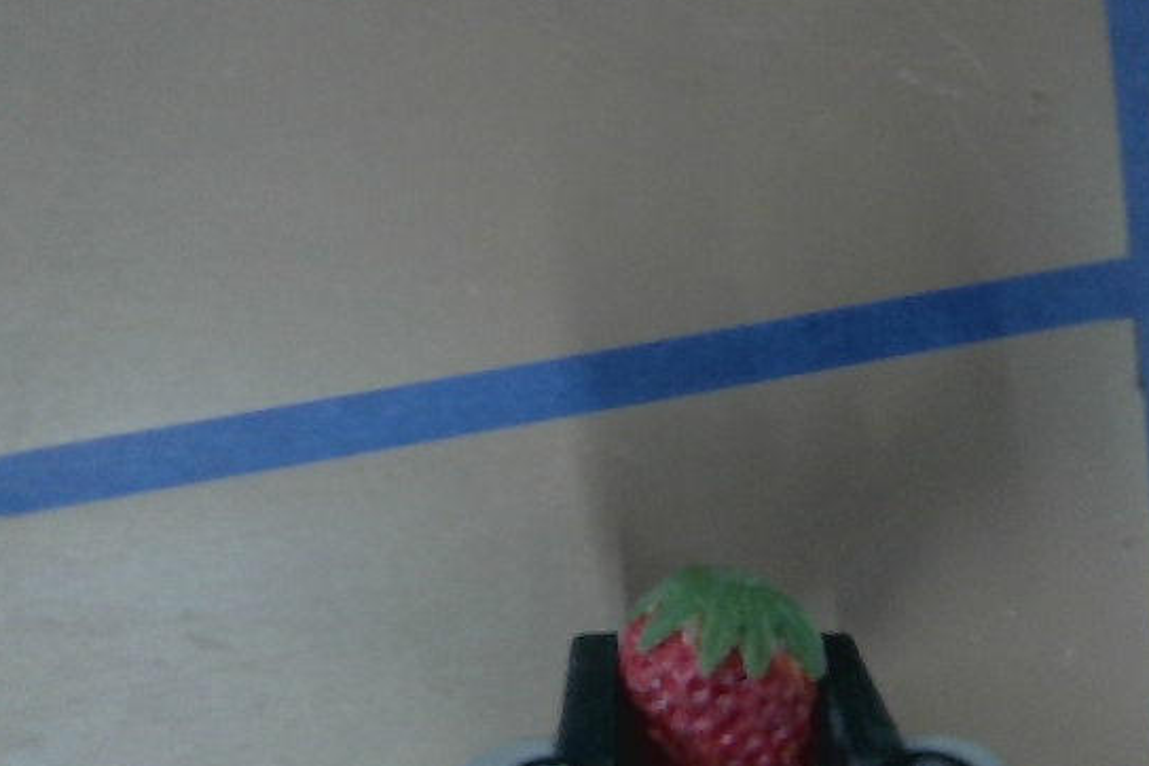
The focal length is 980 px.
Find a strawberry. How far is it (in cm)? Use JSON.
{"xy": [722, 657], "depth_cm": 13.2}
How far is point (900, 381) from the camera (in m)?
0.167
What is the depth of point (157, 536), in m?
0.161
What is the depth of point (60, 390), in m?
0.156
